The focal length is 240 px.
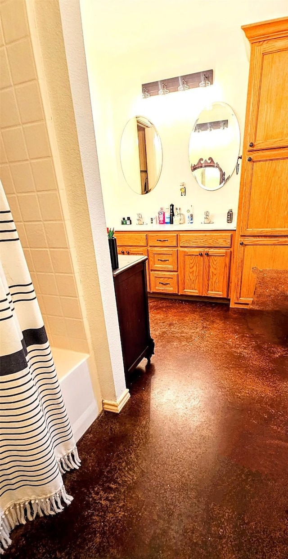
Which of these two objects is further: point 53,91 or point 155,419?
point 155,419

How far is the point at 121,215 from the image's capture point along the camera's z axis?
3279 millimetres

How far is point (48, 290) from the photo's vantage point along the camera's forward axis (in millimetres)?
1233

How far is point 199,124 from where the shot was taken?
8.59 ft

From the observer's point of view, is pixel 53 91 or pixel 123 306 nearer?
pixel 53 91

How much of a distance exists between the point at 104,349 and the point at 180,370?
27.7 inches

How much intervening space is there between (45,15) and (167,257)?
80.7 inches

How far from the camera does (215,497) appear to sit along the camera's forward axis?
3.22ft

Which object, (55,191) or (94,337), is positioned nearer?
(55,191)

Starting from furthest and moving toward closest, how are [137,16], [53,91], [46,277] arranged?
[137,16]
[46,277]
[53,91]

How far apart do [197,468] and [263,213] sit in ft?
6.48

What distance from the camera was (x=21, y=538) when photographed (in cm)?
90

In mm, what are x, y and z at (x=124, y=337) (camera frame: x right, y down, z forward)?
(-114, 349, 1461)

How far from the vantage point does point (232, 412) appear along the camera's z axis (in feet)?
4.47

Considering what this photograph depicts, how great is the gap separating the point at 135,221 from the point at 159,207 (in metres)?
0.37

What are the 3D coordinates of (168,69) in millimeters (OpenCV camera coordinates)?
(262, -2199, 2568)

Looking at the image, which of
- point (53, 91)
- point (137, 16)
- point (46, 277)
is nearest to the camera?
point (53, 91)

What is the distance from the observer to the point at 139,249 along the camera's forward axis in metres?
2.78

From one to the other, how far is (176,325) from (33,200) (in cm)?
167

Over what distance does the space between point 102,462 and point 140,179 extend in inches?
110

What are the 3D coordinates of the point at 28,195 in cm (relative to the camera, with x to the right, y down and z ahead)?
(-50, -37, 107)

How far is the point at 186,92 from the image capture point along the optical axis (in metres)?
2.57

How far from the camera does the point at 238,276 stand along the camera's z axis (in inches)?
95.6
